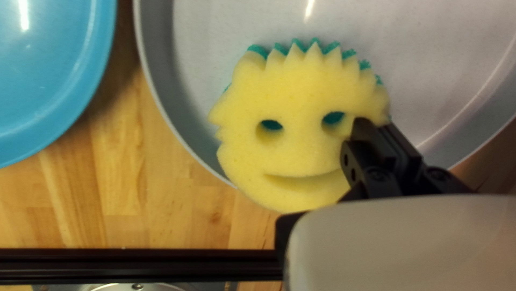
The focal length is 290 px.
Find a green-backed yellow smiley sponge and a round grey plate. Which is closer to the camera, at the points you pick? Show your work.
Green-backed yellow smiley sponge: at (296, 148), depth ≈ 15.7 cm
Round grey plate: at (440, 43), depth ≈ 18.5 cm
Comparison: 15.7 < 18.5
Closer to the camera: green-backed yellow smiley sponge
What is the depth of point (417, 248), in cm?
6.5
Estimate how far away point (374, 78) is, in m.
0.142
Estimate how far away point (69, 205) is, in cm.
22.3
